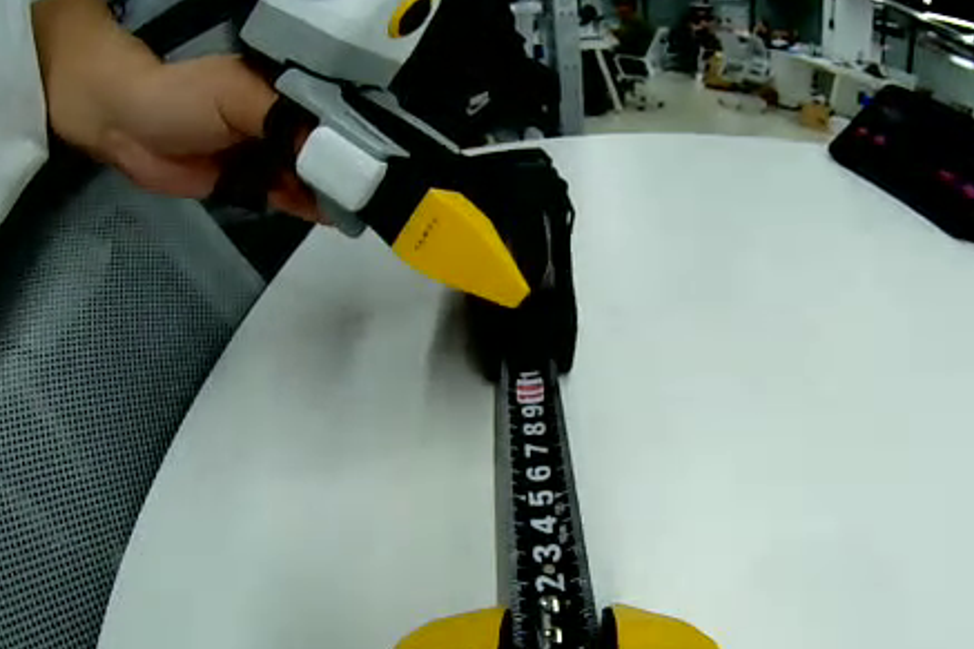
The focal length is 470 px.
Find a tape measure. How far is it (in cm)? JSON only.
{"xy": [549, 580], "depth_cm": 11.8}
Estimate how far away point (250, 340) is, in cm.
26.0
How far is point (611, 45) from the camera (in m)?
3.434
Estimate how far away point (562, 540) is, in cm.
13.3
